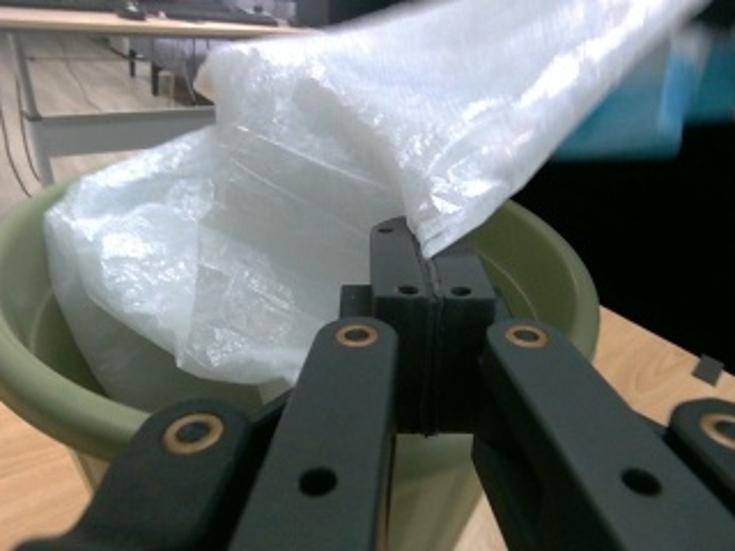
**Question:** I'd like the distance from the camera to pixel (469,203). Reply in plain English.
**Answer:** Estimated at 4.4 in.

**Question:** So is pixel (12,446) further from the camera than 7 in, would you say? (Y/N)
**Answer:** Y

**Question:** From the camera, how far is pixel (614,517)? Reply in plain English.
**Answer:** Pixel (614,517) sits about 1.8 in away.

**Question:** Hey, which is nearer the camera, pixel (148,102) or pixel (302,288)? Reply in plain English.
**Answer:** Pixel (302,288) is closer to the camera.

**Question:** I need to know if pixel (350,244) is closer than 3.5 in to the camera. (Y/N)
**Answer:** N

